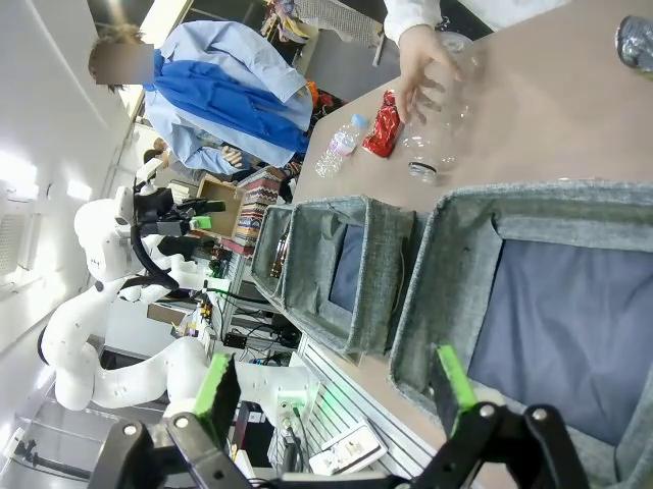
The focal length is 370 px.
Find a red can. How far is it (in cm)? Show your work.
Pixel: (382, 142)
Endpoints: (375, 118), (398, 129)
Span in pixels = √((398 − 375)² + (129 − 118)²) = 25 px
Physical span ≈ 4.8 cm
Distance from the camera = focal length × physical span ÷ span in pixels = 370 × 4.8 ÷ 25 = 71.0 cm
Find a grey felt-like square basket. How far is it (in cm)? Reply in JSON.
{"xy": [320, 221], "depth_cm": 74.7}
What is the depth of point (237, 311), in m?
2.42
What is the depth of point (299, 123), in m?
1.23
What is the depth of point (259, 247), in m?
1.07
